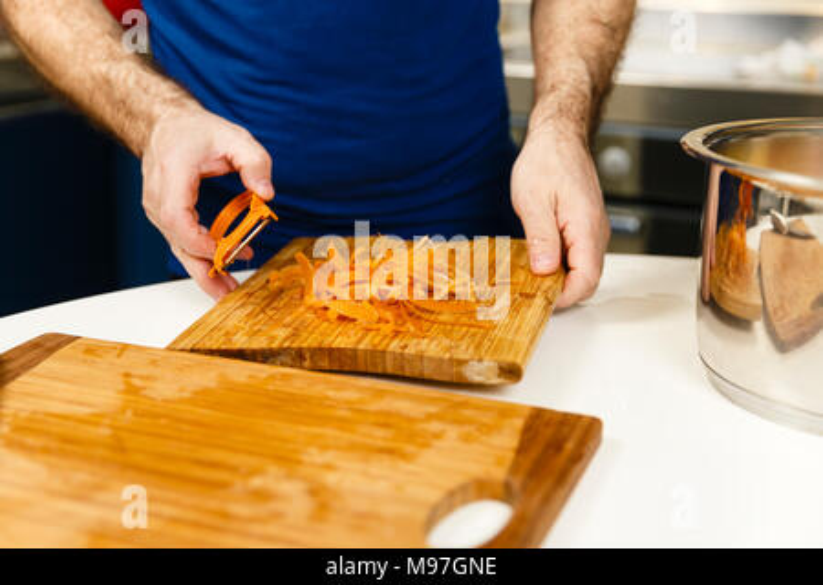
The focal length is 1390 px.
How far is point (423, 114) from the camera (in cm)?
137.0
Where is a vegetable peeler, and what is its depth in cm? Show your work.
Location: (240, 231)
Endpoints: (209, 275), (258, 196)
Span in pixels = sqrt((258 - 209)**2 + (275 - 196)**2) = 93 px
True span ~ 7.5 cm
Distance from the camera = focal length * true span / span in pixels = 1390 * 7.5 / 93 = 112.1 cm
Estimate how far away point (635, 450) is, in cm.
93.6
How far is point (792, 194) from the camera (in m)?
0.881
